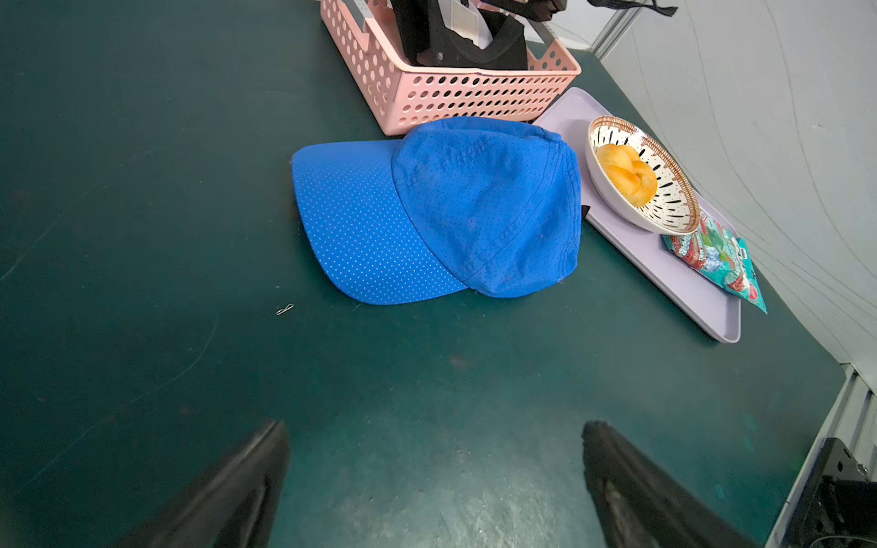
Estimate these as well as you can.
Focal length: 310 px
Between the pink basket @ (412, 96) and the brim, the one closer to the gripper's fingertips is the brim.
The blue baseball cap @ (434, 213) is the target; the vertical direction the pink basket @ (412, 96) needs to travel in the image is down.
